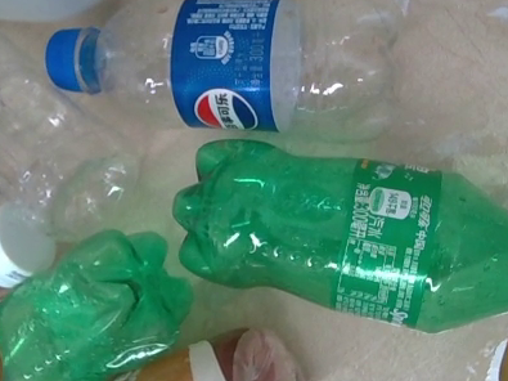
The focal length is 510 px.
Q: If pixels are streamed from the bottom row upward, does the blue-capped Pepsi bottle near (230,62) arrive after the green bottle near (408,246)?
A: yes
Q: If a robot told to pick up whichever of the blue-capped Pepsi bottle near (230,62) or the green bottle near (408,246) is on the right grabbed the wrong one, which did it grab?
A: the blue-capped Pepsi bottle
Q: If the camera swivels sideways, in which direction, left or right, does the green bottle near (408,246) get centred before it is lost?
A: right
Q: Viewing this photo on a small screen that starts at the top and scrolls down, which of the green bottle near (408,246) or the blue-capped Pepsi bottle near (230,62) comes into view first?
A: the blue-capped Pepsi bottle
